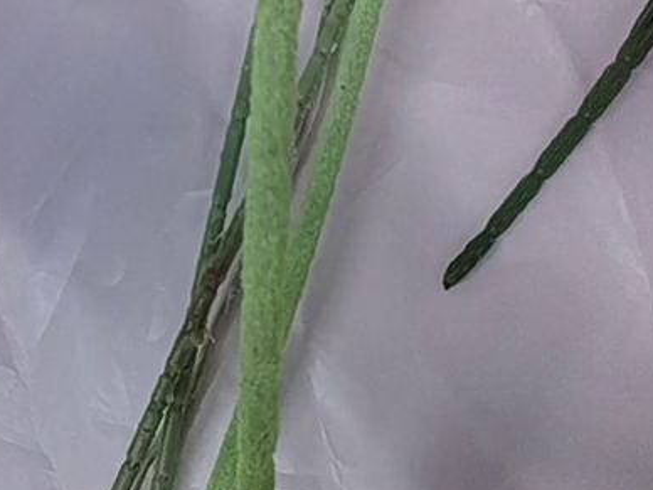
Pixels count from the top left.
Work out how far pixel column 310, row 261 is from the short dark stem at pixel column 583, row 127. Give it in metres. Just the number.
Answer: 0.078
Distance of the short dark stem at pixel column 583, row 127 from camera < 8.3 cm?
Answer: Nope
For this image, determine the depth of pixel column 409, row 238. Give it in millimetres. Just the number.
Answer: 144
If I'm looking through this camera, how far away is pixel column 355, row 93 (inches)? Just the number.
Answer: 5.9
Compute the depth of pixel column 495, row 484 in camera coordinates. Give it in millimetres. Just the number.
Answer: 130
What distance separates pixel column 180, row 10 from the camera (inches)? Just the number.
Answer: 6.8
